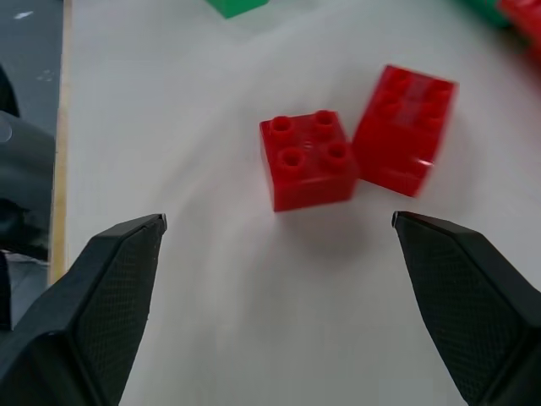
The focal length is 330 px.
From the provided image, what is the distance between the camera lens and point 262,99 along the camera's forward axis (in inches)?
6.39

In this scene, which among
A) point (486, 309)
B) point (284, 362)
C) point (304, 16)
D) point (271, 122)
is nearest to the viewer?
point (486, 309)

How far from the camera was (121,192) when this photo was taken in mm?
137

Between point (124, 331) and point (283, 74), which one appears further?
point (283, 74)

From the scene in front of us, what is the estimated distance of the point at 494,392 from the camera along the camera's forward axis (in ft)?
0.20

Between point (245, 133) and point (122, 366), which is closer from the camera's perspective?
point (122, 366)

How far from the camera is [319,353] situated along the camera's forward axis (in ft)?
0.34

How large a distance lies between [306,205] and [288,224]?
10 millimetres

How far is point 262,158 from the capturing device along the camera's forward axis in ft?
0.46

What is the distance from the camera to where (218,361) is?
101mm

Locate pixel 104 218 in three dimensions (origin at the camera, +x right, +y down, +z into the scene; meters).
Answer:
(-0.063, 0.007, 0.130)

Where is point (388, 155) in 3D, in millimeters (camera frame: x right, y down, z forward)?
(46, -17, 125)

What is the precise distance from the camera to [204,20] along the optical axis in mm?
198

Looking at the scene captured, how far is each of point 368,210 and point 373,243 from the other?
0.046 feet

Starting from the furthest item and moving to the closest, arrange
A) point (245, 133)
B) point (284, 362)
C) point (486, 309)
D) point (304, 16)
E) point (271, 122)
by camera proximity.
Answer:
point (304, 16)
point (245, 133)
point (271, 122)
point (284, 362)
point (486, 309)

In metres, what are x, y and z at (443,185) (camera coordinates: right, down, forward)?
(0.071, -0.006, 0.133)

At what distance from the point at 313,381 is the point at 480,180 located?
0.333ft

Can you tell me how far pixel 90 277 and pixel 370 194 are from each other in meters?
0.10

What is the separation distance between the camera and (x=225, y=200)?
5.25 inches

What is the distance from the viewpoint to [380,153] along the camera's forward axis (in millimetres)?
125

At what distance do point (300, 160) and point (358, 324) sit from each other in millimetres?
57

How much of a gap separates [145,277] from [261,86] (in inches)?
4.60

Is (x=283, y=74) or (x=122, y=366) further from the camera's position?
(x=283, y=74)
